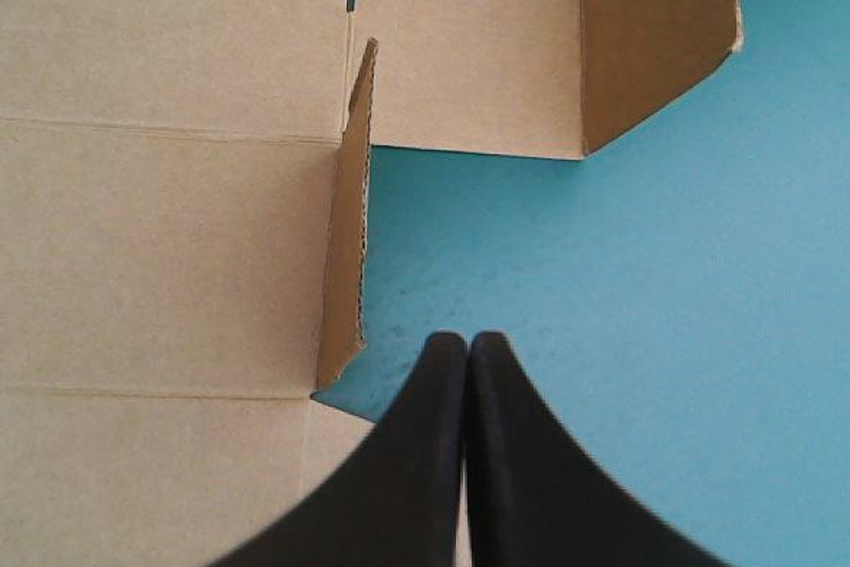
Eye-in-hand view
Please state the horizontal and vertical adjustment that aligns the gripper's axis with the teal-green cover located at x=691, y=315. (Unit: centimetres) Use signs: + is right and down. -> (9.2, 7.3)
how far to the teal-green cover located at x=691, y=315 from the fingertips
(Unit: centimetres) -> 18.9
